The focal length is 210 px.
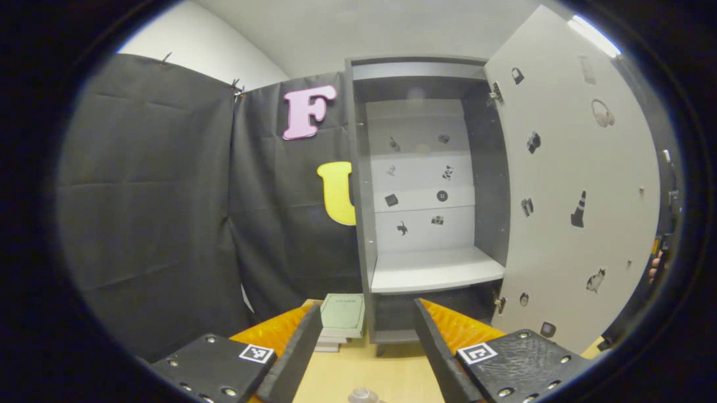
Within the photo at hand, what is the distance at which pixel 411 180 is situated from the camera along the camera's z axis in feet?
2.41

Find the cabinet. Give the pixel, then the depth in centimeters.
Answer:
(424,177), 72.6 centimeters

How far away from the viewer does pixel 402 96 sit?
2.177 ft

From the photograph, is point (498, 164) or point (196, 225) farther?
point (196, 225)

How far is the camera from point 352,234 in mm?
949

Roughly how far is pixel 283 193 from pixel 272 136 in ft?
1.21

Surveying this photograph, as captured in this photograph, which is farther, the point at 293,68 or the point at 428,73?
the point at 293,68

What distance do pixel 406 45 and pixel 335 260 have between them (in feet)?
8.69

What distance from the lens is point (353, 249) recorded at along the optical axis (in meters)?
0.95

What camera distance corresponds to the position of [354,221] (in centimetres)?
94.5

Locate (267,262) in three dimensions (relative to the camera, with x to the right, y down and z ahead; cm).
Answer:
(-49.0, 37.1, 100.8)

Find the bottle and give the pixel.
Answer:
(364, 400)

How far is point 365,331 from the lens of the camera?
70.0cm

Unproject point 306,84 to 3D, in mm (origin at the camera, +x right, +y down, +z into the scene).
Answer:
(-312, -785, 1038)

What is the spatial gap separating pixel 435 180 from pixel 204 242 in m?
1.09

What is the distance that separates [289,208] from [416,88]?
0.81 metres

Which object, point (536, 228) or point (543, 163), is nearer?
point (543, 163)

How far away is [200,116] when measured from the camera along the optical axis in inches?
32.43

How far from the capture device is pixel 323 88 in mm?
1011
